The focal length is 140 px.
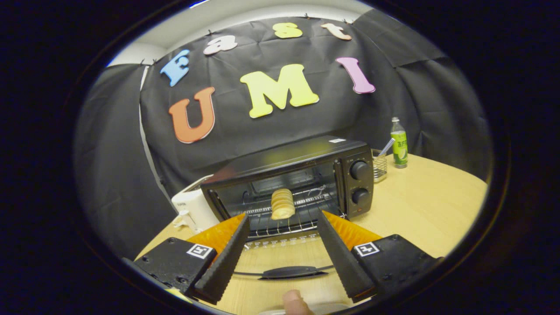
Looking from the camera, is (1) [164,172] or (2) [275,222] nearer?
(2) [275,222]

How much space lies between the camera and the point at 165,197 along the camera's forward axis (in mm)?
623

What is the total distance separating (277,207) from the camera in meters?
0.253

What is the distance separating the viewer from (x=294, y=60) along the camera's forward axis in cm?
60.1

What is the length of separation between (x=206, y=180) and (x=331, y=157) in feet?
0.769

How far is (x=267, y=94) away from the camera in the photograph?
61.7 cm

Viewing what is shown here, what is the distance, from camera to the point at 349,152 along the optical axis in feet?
0.708

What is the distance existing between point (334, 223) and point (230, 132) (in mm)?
630

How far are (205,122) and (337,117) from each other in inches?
25.41

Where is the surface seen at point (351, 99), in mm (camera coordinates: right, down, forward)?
(344, -370, 595)

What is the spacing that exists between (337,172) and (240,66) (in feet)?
2.654

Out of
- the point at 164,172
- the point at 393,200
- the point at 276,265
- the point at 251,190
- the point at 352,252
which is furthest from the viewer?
the point at 164,172

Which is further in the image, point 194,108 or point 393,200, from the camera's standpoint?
point 194,108

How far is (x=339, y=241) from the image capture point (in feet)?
0.274

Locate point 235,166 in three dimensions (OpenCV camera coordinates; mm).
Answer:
(-113, 9, 321)

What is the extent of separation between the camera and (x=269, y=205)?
13.48 inches

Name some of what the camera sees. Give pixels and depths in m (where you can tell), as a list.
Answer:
- green plastic bottle [399, 146]: 0.370 m
- white boxy appliance [192, 208]: 0.262 m
- oven [302, 175]: 0.430 m
- bread [282, 204]: 0.256 m
- table [428, 205]
- small wire-mesh holder [379, 166]

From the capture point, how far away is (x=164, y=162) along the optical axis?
63.0cm
